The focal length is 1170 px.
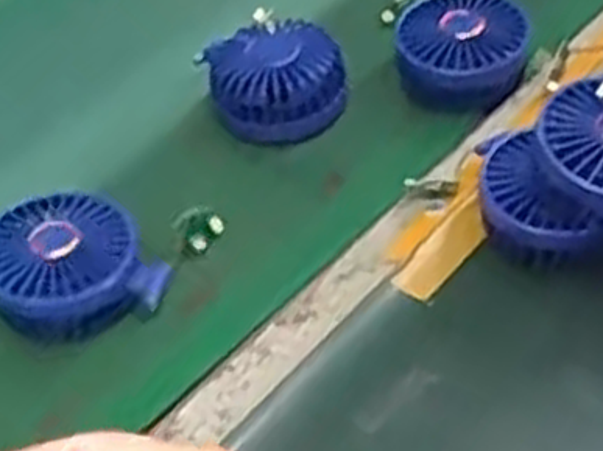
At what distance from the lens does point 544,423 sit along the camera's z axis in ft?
1.96

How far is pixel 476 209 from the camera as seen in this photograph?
65.1 centimetres

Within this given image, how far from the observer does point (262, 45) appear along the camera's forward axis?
2.463 ft

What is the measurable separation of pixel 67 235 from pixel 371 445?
0.671 ft

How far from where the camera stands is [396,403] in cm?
60.1

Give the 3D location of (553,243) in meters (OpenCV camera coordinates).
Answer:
(0.135, 0.010, 0.617)

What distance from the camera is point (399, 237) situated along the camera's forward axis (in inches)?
26.11

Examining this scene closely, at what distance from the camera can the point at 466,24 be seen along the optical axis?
751 mm

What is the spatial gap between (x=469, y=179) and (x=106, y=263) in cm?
21.0

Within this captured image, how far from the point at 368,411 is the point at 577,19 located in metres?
0.66

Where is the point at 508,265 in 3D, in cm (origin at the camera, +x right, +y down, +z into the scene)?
(11.5, 2.2, 63.9)

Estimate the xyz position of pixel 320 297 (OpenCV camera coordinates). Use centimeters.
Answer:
(1.1, 4.1, 64.9)

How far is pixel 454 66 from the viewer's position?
28.82 inches

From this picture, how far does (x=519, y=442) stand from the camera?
0.59m

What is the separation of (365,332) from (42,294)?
17.4cm

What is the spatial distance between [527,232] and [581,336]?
0.210 feet

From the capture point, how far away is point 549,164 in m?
0.59

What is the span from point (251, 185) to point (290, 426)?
0.22 meters
